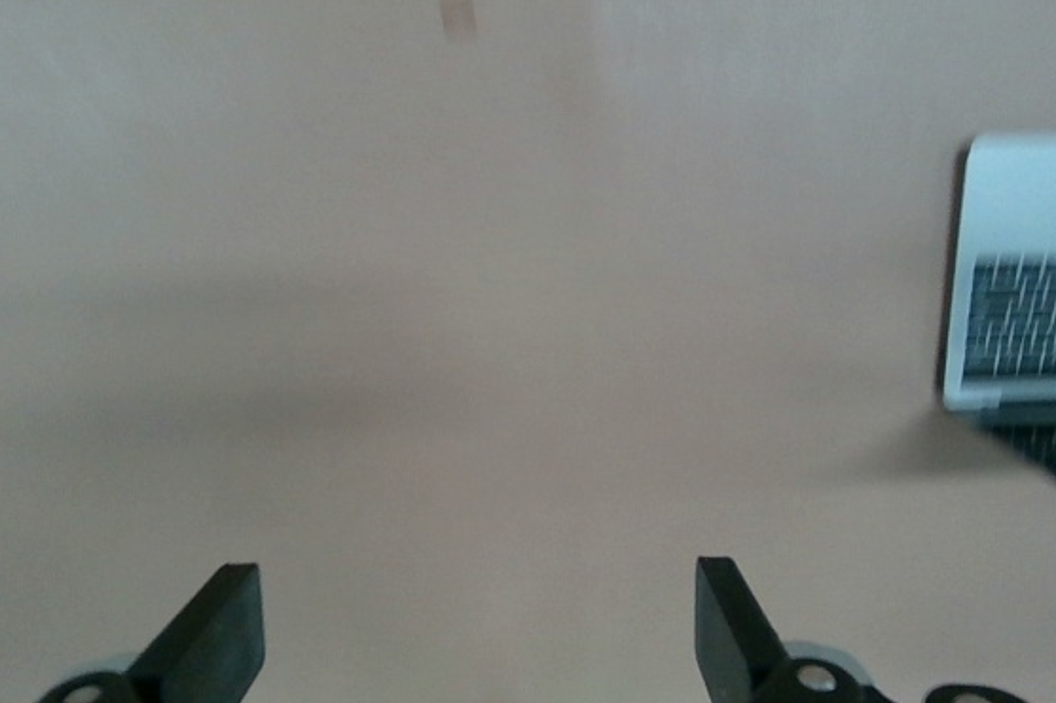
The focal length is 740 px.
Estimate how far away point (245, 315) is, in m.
0.564
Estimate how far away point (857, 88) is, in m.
0.540
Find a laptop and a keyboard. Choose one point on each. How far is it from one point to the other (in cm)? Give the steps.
Laptop: at (1036, 368), depth ≈ 58.9 cm
Keyboard: at (1047, 315), depth ≈ 57.9 cm
Difference across the image ≈ 4.3 cm
Depth difference = 58.9 - 57.9 = 1.0 cm
Straight-line distance = √(difference across the image² + depth difference²) = √(4.3² + 1.0²) = 4.4 cm
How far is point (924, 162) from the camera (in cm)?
55.3
